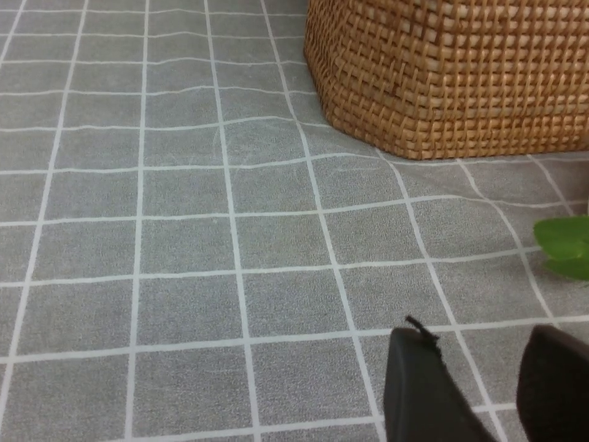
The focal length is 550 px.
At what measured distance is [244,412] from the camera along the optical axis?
230mm

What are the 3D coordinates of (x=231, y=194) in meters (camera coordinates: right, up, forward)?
(-0.037, 0.015, 0.321)

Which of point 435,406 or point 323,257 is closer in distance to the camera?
point 435,406

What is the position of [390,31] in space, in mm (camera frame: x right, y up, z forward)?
(53, 105, 314)

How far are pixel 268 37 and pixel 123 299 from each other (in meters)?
0.28

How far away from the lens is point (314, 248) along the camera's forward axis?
0.30 metres

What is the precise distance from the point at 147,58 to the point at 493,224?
0.906 ft

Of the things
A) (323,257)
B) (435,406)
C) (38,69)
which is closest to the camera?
(435,406)

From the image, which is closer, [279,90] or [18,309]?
[18,309]

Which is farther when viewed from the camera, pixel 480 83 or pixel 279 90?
pixel 279 90

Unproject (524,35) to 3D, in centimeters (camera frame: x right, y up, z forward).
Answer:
(12.4, 10.0, 31.0)

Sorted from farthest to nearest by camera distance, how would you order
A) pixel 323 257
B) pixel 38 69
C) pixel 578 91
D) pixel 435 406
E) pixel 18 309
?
1. pixel 38 69
2. pixel 578 91
3. pixel 323 257
4. pixel 18 309
5. pixel 435 406

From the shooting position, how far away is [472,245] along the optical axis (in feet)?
1.01

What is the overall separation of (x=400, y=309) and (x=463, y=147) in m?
0.14

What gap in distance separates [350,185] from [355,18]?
98 mm

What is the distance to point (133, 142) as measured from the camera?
0.35 m

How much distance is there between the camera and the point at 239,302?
0.27 meters

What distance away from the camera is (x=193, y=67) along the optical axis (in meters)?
0.42

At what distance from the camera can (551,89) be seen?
337mm

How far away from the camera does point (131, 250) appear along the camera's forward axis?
28.5 centimetres

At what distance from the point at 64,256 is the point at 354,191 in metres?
0.17

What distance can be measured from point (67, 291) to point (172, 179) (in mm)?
94

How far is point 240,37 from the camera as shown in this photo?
45.9 cm
